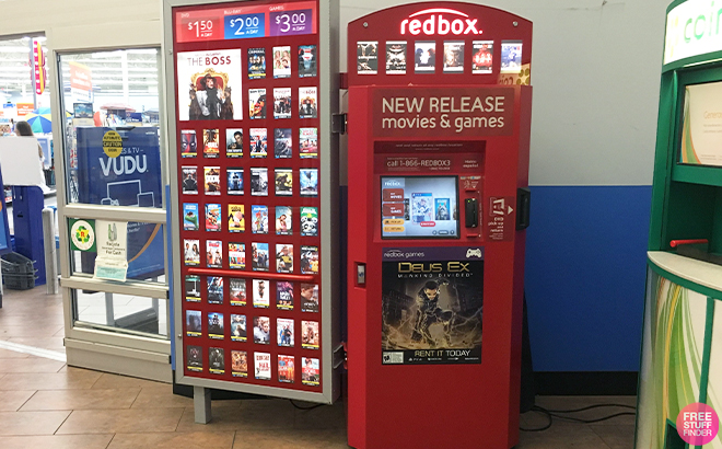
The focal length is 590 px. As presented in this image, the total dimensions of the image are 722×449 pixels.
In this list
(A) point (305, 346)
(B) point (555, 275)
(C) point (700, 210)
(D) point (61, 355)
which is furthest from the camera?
(D) point (61, 355)

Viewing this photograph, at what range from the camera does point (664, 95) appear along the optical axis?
2557 mm

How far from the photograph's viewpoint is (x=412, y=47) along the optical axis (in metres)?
2.82

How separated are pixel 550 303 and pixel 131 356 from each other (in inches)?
108

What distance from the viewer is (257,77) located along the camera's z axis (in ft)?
9.64

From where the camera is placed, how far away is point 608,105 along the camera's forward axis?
3549mm

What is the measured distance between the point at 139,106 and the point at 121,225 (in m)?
0.80

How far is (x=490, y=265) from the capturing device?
2822 millimetres

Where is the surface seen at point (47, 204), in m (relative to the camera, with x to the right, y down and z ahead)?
(-6.69, -0.43, 12.69)

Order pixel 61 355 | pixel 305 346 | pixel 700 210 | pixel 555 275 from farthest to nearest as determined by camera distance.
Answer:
pixel 61 355, pixel 555 275, pixel 305 346, pixel 700 210

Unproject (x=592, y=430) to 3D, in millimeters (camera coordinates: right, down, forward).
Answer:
(1280, 1141, 3287)

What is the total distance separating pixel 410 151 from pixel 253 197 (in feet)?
2.77

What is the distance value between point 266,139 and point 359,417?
1458 mm

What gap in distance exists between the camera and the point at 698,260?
2461mm

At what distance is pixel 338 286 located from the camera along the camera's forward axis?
3168 millimetres

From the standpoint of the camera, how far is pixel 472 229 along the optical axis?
2.79m

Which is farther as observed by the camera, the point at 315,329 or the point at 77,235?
the point at 77,235

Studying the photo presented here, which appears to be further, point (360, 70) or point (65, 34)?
point (65, 34)

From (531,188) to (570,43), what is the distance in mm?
878

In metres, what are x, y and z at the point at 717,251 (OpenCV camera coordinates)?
(1.56, 0.12, 2.61)

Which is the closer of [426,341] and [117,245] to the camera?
[426,341]

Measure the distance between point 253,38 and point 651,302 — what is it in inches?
86.7

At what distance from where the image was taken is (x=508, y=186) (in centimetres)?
277
